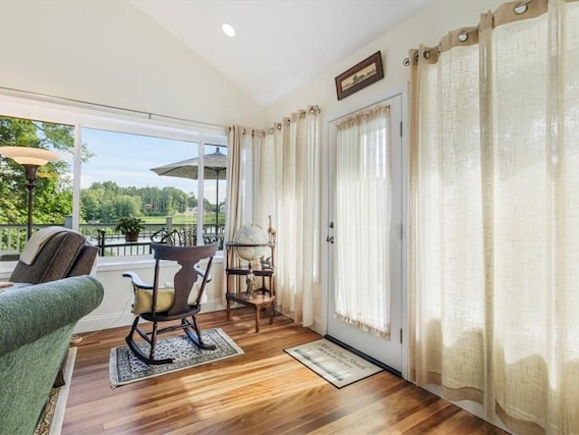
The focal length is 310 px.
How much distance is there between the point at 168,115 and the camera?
3525mm

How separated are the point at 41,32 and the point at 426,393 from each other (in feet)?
14.6

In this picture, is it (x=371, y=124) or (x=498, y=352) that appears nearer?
(x=498, y=352)

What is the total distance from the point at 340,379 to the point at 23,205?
334cm

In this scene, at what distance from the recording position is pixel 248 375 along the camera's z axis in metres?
2.27

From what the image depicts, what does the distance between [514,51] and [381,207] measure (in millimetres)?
1237

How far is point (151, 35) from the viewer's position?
3.42m

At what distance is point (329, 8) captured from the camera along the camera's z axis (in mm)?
2457

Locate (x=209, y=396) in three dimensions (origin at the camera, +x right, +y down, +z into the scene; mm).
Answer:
(-523, 1161, 1990)

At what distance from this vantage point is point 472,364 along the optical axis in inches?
73.1

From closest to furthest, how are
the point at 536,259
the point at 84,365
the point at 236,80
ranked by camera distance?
the point at 536,259, the point at 84,365, the point at 236,80

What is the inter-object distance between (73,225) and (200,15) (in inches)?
98.8

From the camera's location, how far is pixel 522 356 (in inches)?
64.2

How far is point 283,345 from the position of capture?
281 cm

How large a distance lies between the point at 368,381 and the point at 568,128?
6.18 ft

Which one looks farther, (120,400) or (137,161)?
(137,161)

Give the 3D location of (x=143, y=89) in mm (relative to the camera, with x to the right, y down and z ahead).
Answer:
(-1619, -1425, 3387)

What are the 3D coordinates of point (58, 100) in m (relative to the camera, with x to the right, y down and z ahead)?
(-2.27, -1.15, 2.96)

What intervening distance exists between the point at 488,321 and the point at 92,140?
3853 millimetres

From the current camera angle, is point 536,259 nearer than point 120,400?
Yes

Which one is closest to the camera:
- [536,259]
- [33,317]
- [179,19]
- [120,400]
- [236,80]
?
[33,317]

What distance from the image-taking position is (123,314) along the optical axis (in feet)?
10.7

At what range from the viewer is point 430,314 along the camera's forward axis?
6.85 ft
